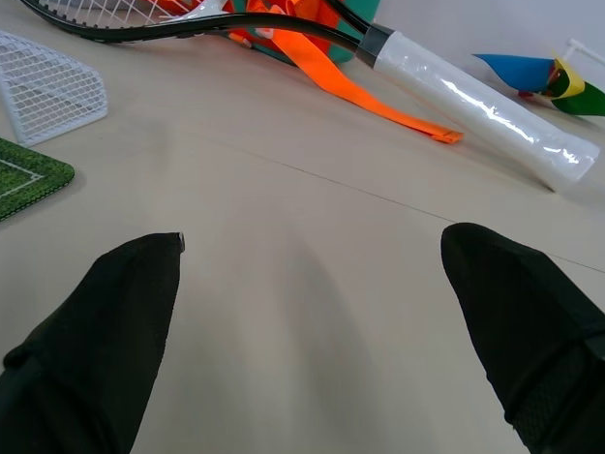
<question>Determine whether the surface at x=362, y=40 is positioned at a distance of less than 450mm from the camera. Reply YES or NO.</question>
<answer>YES</answer>
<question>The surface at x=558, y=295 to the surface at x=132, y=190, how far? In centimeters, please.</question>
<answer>17.0cm</answer>
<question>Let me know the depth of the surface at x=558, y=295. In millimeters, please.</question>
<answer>64mm</answer>
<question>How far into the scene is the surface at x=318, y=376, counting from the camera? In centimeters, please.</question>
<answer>12.5cm</answer>
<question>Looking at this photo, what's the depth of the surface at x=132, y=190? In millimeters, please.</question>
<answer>178mm</answer>
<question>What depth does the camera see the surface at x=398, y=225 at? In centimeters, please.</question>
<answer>20.7cm</answer>
